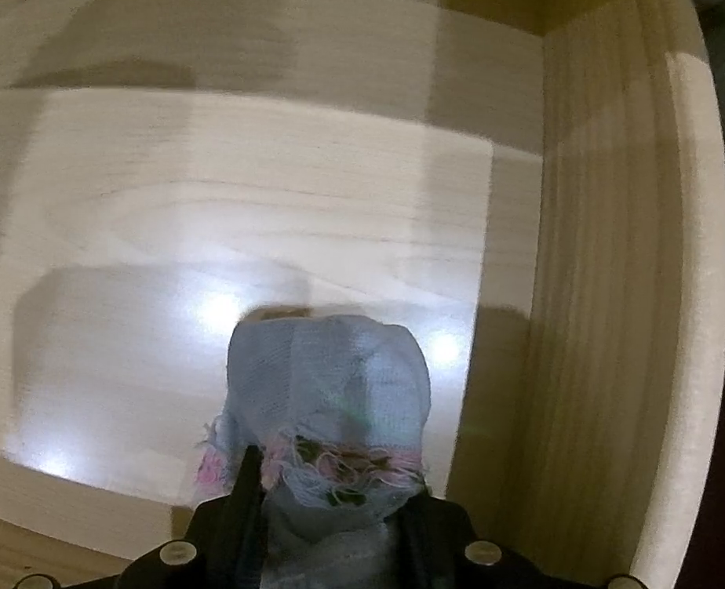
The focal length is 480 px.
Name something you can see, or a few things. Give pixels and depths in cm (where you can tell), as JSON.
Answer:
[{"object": "light blue underwear", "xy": [329, 401], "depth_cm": 10.4}, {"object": "pale wooden drawer", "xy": [608, 278]}]

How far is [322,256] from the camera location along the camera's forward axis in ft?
0.46

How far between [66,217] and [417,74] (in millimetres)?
121

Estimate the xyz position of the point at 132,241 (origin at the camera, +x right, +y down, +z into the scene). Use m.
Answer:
(-0.069, -0.017, 0.136)

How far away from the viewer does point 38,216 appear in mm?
133

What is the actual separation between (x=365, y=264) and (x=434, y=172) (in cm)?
3.6

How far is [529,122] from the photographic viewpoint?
0.492 ft

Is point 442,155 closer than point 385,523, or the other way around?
point 385,523

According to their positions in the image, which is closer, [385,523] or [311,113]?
[385,523]

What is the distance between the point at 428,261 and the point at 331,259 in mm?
29

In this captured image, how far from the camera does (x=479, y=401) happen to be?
0.14 meters

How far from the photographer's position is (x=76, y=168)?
0.442ft

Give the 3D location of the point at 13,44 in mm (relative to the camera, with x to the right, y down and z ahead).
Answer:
(-130, -100, 132)

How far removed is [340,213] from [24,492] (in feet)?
0.47

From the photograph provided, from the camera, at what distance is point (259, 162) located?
0.464 feet

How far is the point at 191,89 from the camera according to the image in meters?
0.14

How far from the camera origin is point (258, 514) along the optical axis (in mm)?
89
